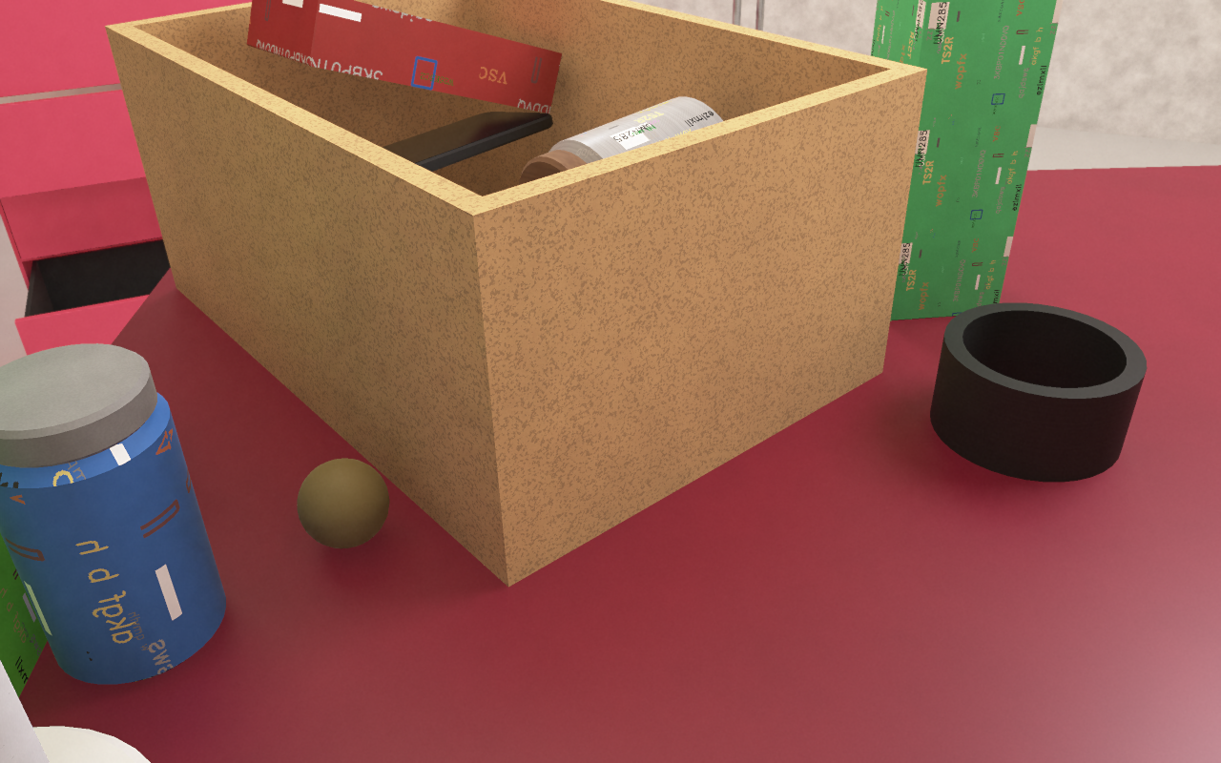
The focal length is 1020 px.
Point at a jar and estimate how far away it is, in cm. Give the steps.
Location: (103, 514)
Edge pixels: (49, 349), (147, 678)
Apparent size = √((147 − 49)² + (678 − 349)²) = 343 px
Physical size ≈ 12.8 cm
Distance = focal length × physical size ÷ apparent size = 1020 × 12.8 ÷ 343 = 38.1 cm
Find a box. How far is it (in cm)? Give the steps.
Location: (405, 51)
Edge pixels: (250, 16), (556, 78)
Apparent size = √((556 − 250)² + (78 − 16)²) = 312 px
Physical size ≈ 18.7 cm
Distance = focal length × physical size ÷ apparent size = 1020 × 18.7 ÷ 312 = 61.1 cm
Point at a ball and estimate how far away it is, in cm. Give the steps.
Location: (342, 503)
Edge pixels: (297, 503), (388, 503)
Apparent size = 388 − 297 = 91 px
Physical size ≈ 3.8 cm
Distance = focal length × physical size ÷ apparent size = 1020 × 3.8 ÷ 91 = 42.6 cm
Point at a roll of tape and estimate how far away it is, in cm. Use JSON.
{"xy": [1030, 414], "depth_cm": 47.2}
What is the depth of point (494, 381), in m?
0.38
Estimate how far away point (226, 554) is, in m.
0.45
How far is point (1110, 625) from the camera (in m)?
0.41
